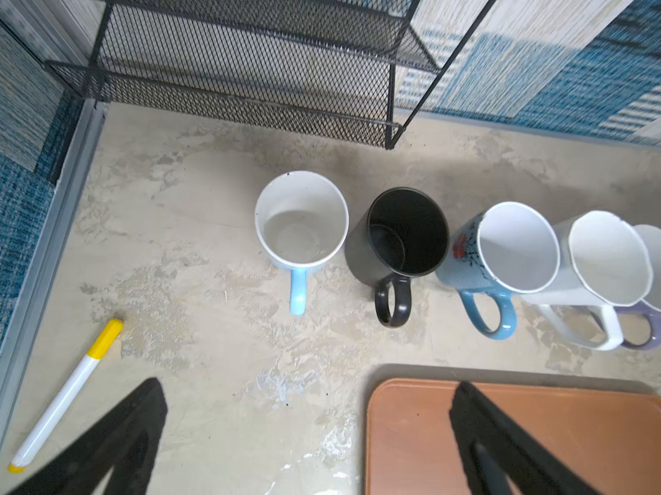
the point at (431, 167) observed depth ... 15.6 in
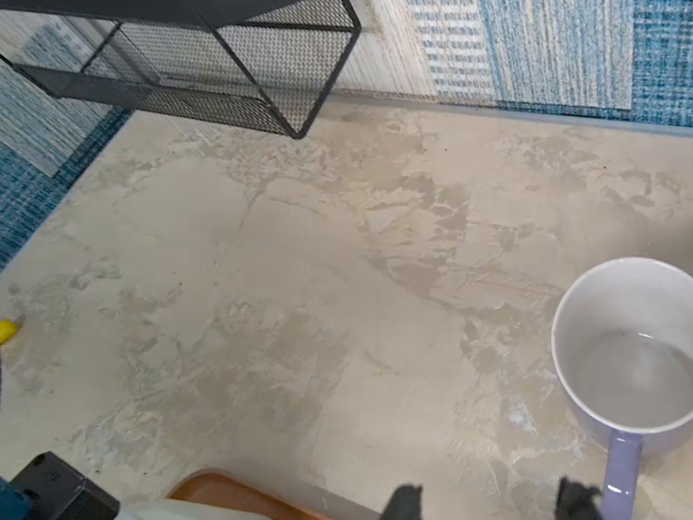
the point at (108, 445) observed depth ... 18.5 in
